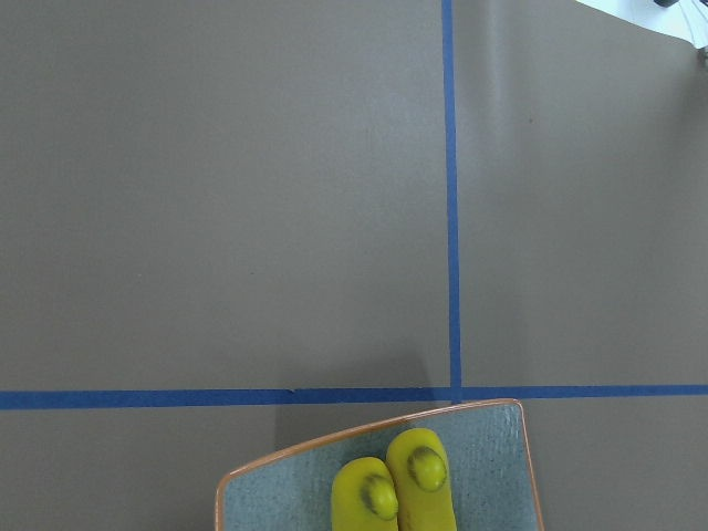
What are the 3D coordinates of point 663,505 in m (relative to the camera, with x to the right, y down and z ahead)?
(0.287, 0.221, 0.475)

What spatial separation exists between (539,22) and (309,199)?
1.052ft

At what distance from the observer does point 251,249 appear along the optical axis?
35.6cm

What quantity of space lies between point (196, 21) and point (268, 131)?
0.09 meters

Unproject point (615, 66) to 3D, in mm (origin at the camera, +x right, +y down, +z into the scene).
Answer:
(280, -215, 548)

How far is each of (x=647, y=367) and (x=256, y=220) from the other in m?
0.40

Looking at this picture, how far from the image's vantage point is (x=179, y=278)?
13.14 inches

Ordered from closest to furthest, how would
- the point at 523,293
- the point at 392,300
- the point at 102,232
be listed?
the point at 102,232, the point at 392,300, the point at 523,293

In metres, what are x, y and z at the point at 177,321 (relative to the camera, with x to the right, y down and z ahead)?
(-0.113, 0.034, 0.329)

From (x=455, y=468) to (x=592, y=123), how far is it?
1.227 ft

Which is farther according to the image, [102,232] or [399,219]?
[399,219]

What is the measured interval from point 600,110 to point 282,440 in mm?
449

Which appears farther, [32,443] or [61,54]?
[61,54]

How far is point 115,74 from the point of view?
0.34 m

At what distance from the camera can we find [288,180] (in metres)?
0.38

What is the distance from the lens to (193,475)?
0.32 meters

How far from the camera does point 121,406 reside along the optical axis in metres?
0.31

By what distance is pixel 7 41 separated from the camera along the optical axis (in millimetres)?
314

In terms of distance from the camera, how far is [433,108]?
440mm

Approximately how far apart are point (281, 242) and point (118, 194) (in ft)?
0.36

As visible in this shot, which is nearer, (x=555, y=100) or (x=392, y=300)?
(x=392, y=300)

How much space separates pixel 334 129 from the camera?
1.305 feet

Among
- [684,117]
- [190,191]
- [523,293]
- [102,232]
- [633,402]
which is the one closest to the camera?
[102,232]
